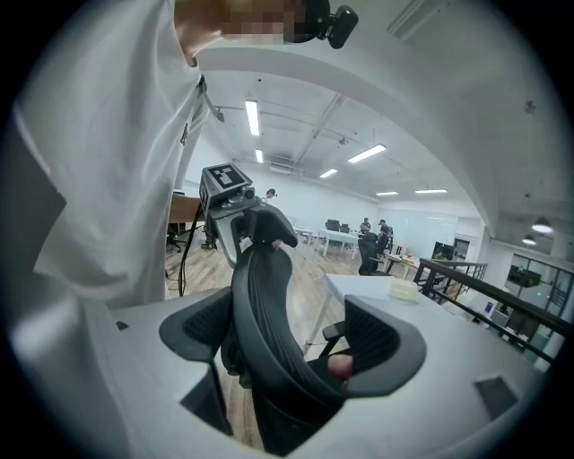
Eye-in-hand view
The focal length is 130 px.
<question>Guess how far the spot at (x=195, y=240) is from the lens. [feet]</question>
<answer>about 9.5 feet</answer>
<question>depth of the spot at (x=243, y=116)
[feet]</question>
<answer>about 8.7 feet</answer>
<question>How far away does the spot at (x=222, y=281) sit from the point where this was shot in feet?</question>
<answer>about 5.6 feet</answer>
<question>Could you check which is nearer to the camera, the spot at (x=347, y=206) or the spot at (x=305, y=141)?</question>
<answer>the spot at (x=305, y=141)</answer>
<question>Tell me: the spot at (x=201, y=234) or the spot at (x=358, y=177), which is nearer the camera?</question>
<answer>the spot at (x=201, y=234)</answer>
